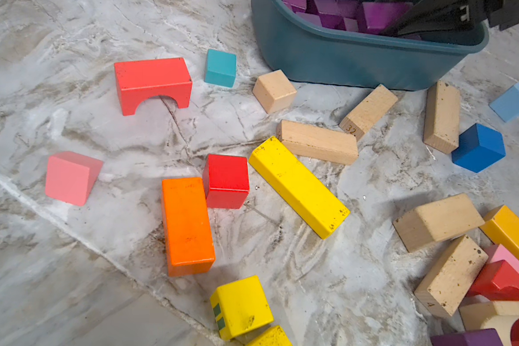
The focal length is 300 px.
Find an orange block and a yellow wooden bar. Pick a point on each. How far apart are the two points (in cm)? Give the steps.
Orange block: at (189, 242), depth ≈ 18.7 cm
Yellow wooden bar: at (505, 229), depth ≈ 26.8 cm
Difference across the image ≈ 27.6 cm
Depth difference = 26.8 − 18.7 = 8.1 cm
Distance = √(difference across the image² + depth difference²) = √(27.6² + 8.1²) = 28.8 cm
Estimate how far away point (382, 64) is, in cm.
29.4
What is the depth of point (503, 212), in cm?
27.5
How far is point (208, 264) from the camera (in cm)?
19.2
